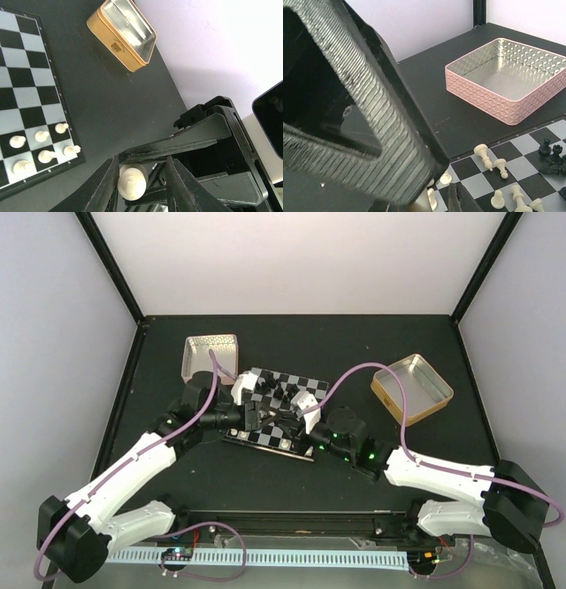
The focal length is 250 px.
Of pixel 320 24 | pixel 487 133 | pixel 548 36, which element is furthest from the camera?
pixel 548 36

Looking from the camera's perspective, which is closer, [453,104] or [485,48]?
[453,104]

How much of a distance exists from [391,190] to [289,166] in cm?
2.9

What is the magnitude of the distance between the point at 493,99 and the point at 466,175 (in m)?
0.14

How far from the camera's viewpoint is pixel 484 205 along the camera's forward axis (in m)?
0.30

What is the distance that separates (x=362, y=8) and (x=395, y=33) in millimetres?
117

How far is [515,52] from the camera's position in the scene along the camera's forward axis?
55.7 cm

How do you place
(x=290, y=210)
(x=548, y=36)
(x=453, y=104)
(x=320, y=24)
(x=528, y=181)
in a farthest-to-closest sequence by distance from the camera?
(x=548, y=36), (x=453, y=104), (x=290, y=210), (x=528, y=181), (x=320, y=24)

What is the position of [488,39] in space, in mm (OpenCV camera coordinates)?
(170, -178, 692)

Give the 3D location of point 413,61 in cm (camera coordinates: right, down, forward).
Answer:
(-3.0, -11.5, 65.0)

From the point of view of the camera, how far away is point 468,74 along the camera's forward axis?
0.56 metres

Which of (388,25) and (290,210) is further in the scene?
(388,25)

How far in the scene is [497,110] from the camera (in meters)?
0.42

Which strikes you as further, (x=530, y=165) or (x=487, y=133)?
(x=487, y=133)

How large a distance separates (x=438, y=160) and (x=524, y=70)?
1.627 feet

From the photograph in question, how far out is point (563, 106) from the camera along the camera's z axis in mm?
440

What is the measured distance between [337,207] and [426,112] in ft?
0.74

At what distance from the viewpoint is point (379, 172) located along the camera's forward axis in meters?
0.07

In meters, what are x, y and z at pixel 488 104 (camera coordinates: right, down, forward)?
(0.108, -0.003, 0.439)

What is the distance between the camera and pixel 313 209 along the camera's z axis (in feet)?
1.13

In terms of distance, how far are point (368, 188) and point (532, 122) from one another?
15.74 inches

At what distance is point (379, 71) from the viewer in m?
0.07

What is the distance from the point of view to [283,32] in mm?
73
